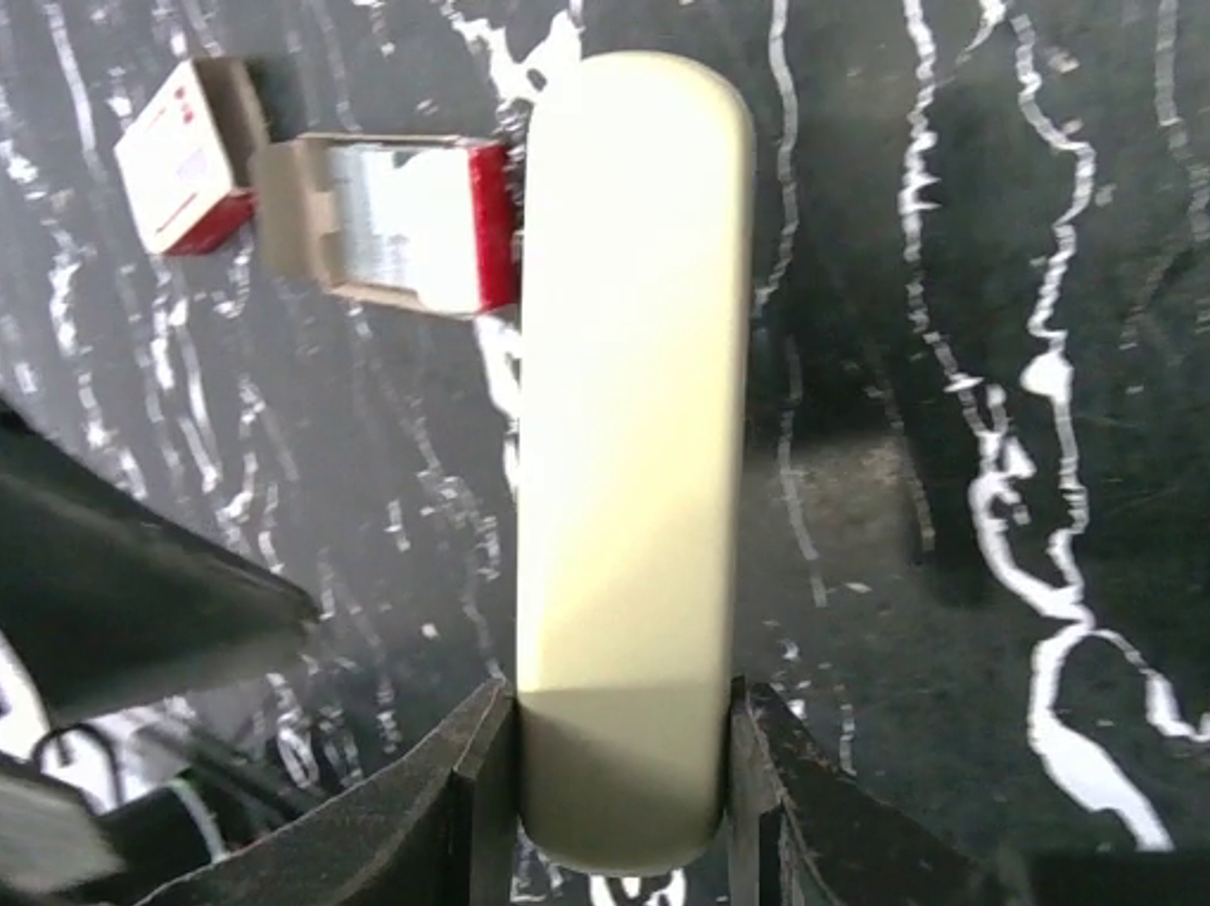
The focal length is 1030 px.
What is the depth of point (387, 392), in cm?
29.8
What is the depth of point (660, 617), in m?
0.129
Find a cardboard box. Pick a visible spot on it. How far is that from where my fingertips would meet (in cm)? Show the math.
Where the fingertips would meet: at (623, 701), depth: about 14.9 cm
Cardboard box: at (385, 224), depth: about 25.4 cm
Forward = object depth - fingertip depth = 25.4 - 14.9 = 10.5 cm
Right of the fingertips: about -6.5 cm
Down from the fingertips: about -10.6 cm
Total distance = sqrt(forward^2 + right^2 + down^2) = sqrt(10.5^2 + (-6.5)^2 + (-10.6)^2) = 16.3 cm
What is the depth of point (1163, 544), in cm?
15.9
